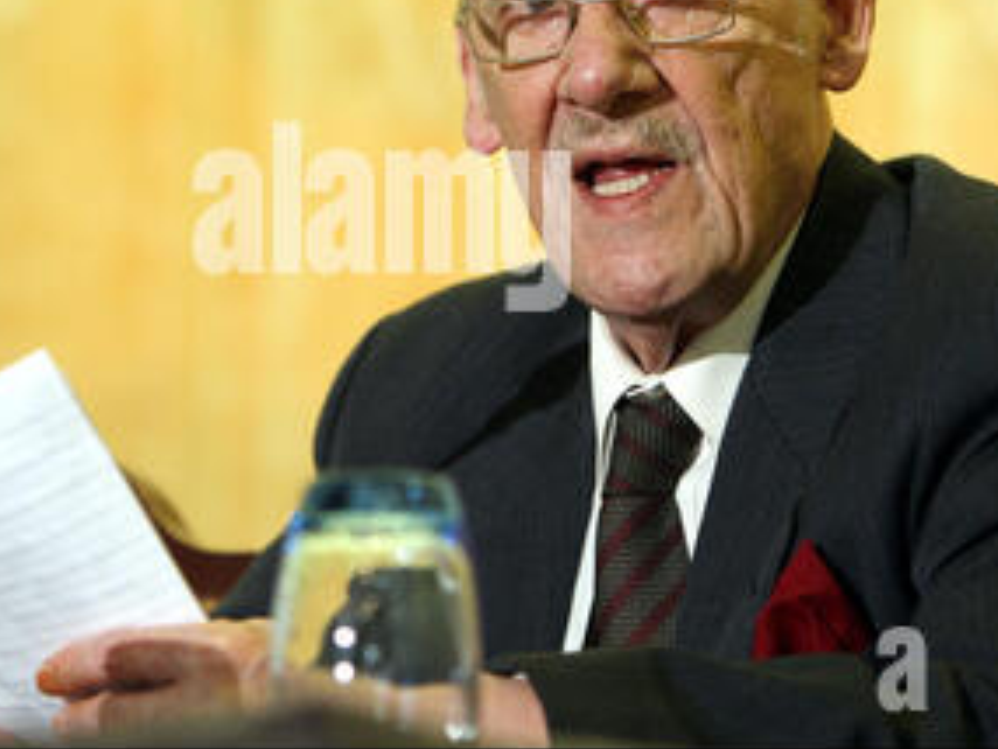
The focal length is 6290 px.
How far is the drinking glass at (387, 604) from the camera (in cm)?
206.3
